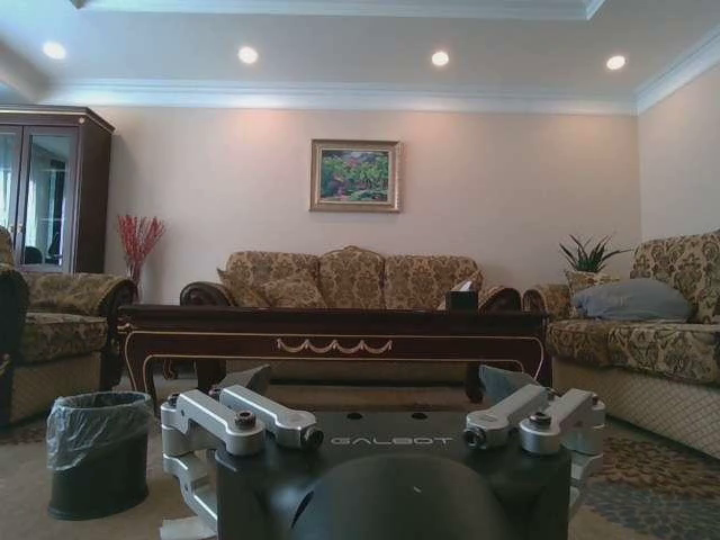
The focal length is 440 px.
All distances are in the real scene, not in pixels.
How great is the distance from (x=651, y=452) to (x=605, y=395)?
0.43 metres

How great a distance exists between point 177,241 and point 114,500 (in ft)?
10.12

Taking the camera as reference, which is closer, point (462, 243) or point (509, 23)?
point (509, 23)

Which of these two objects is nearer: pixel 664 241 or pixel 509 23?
pixel 664 241

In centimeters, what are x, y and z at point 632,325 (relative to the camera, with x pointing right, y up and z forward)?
(117.7, -22.3, 184.9)

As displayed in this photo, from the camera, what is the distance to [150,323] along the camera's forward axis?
1.76 meters

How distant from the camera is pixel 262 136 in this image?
4.00 metres

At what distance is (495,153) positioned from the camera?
4.01 meters

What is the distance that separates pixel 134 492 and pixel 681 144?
431.3cm

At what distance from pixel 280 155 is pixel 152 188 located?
1.19 m

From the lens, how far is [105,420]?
1.08 metres

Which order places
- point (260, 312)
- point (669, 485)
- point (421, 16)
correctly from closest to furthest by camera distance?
point (669, 485) < point (260, 312) < point (421, 16)

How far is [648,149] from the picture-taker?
12.791ft

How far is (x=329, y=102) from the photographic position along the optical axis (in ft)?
13.23

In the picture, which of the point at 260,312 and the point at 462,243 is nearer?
the point at 260,312

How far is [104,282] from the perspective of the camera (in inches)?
94.87

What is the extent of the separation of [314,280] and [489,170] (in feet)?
6.22

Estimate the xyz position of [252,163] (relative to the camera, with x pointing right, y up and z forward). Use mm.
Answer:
(-925, 991, 3978)

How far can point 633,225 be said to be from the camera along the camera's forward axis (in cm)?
396.2

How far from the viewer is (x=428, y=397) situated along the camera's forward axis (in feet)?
8.50

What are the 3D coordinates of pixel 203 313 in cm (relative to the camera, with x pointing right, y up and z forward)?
(-60.1, -15.9, 174.2)

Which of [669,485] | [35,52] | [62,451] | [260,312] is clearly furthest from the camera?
[35,52]

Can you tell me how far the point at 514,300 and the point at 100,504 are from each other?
2.52 metres
